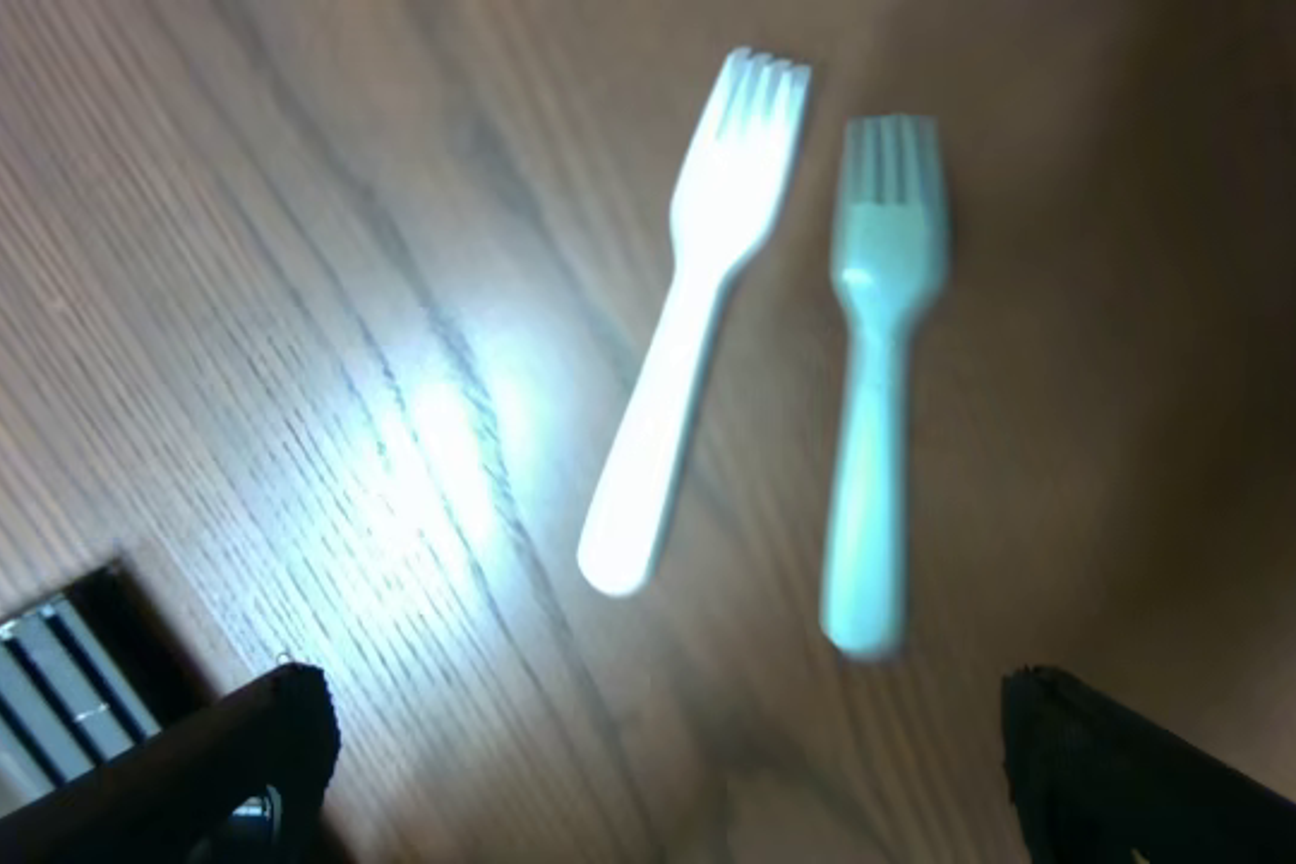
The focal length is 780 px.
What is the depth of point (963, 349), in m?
0.223
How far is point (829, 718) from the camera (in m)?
0.260
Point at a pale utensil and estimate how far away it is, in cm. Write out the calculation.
Pixel: (733, 178)
Edges: (597, 587), (773, 59)
Size in pixels = √((773 − 597)² + (587 − 59)²) = 557 px
Physical size ≈ 16.4 cm
Depth = focal length × physical size ÷ size in pixels = 780 × 16.4 ÷ 557 = 23.0 cm
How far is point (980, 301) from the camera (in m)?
0.219
